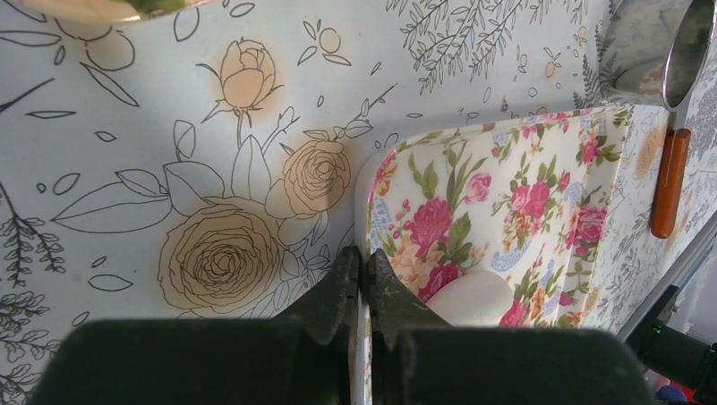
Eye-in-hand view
**Which object, the spot at pixel (171, 265) or the spot at pixel (465, 46), has more distance to the camera? Reply in plain English.**
Depth comparison of the spot at pixel (171, 265) and the spot at pixel (465, 46): the farther is the spot at pixel (465, 46).

**Which object, the spot at pixel (301, 132) or the spot at pixel (625, 253), has more distance to the camera? Reply in plain English.**
Depth comparison of the spot at pixel (301, 132) and the spot at pixel (625, 253): the farther is the spot at pixel (625, 253).

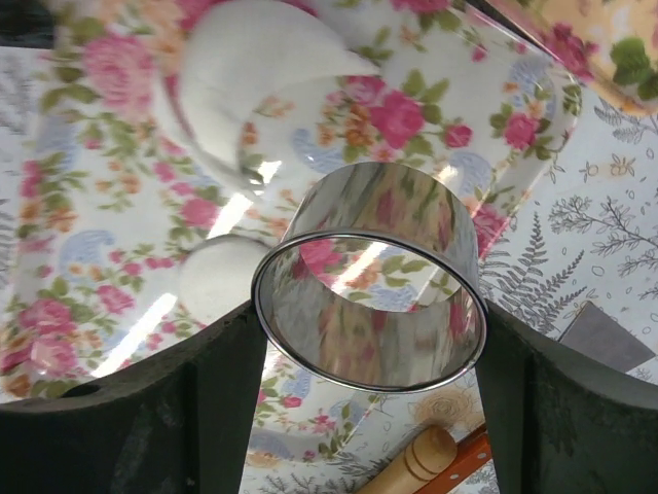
**Which object, the spot at pixel (454, 403) or the spot at pixel (268, 132), has more distance to the camera? Reply in plain English.**
Depth comparison of the spot at pixel (454, 403) and the spot at pixel (268, 132): the farther is the spot at pixel (454, 403).

**Which object, the spot at pixel (558, 54) or the spot at pixel (435, 248), has more distance to the camera? Reply in plain English.**
Depth comparison of the spot at pixel (558, 54) and the spot at pixel (435, 248): the farther is the spot at pixel (558, 54).

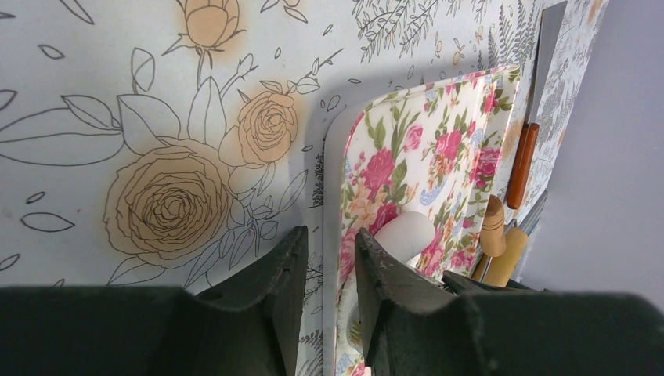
**Which object, the spot at pixel (306, 171) or the spot at pixel (302, 30), has more distance to the camera? Reply in plain English.**
Depth comparison of the spot at pixel (306, 171) and the spot at pixel (302, 30): the farther is the spot at pixel (306, 171).

**Which object, the spot at pixel (499, 237) or the spot at pixel (287, 260), has more distance to the camera? Reply in plain English.**
Depth comparison of the spot at pixel (499, 237) and the spot at pixel (287, 260): the farther is the spot at pixel (499, 237).

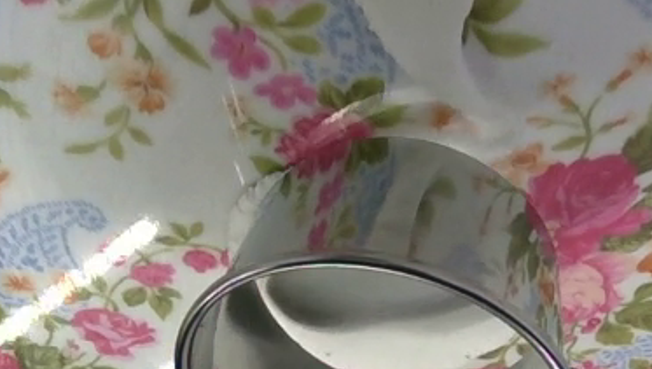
**Which object, the spot at pixel (168, 301) or the spot at pixel (207, 140), has more distance to the camera? Reply in plain English.**
Depth comparison of the spot at pixel (168, 301) and the spot at pixel (207, 140): the farther is the spot at pixel (168, 301).

**Which object, the spot at pixel (547, 215) or the spot at pixel (151, 107), has more distance to the camera? Reply in plain English.**
Depth comparison of the spot at pixel (547, 215) and the spot at pixel (151, 107): the farther is the spot at pixel (547, 215).

